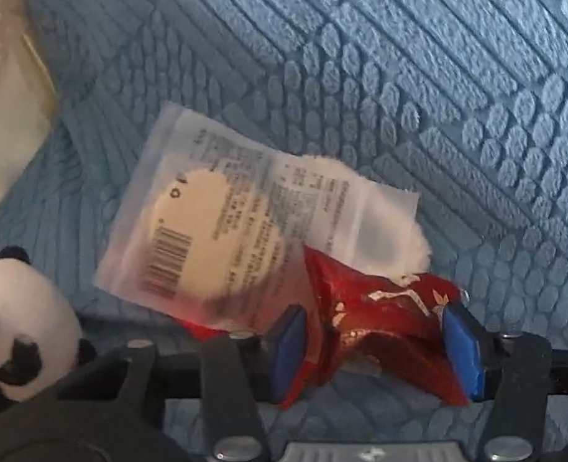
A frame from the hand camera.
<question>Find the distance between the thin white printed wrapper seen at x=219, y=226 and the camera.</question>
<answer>From where the picture was taken, the thin white printed wrapper seen at x=219, y=226 is about 18 cm away.</answer>
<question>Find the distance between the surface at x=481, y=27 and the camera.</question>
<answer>From where the picture was taken, the surface at x=481, y=27 is about 13 cm away.</answer>
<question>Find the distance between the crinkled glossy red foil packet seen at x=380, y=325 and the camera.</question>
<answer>From where the picture was taken, the crinkled glossy red foil packet seen at x=380, y=325 is about 14 cm away.</answer>
